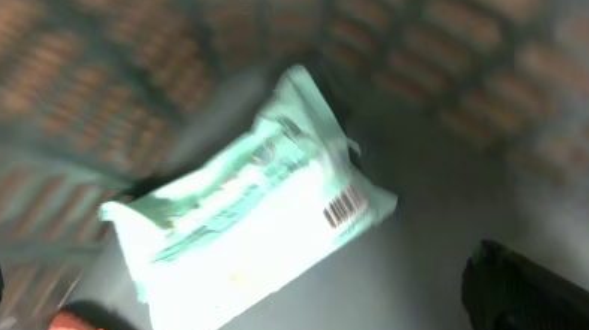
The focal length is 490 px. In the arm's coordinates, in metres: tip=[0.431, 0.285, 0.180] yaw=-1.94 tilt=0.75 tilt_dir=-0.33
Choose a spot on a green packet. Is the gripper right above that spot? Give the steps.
Green packet: pixel (224, 235)
Where the gripper would land: (239, 253)
Offset right in the image ≈ -0.007 m
Offset up in the image ≈ 0.009 m
Image right, in the arm's axes = (cos(yaw), sin(yaw)) = (cos(-1.94), sin(-1.94)) = (-0.361, -0.933)
Image up, in the arm's axes = (-sin(yaw), cos(yaw)) = (0.933, -0.361)
Move = offset right × image right + offset up × image up = -0.007 × (-0.361, -0.933) + 0.009 × (0.933, -0.361) = (0.011, 0.003) m
New position = tip + move = (0.431, 0.285) + (0.011, 0.003) = (0.442, 0.288) m
Length of the move = √(0.011² + 0.003²) = 0.011 m
Lined up (within 0.02 m)? 0.011 < 0.02, so yes
